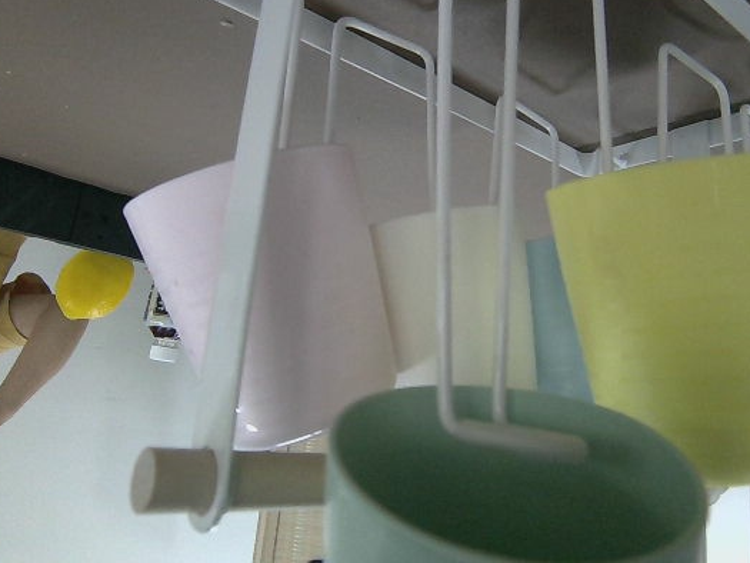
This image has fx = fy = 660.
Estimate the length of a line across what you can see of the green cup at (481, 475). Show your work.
Physical span ≈ 7.6 cm
Opposite edges: (327, 475), (696, 475)
Span in the image = 696 − 327 = 369 px
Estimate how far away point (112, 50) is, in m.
0.30
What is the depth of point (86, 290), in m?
0.65
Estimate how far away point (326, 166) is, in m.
0.19
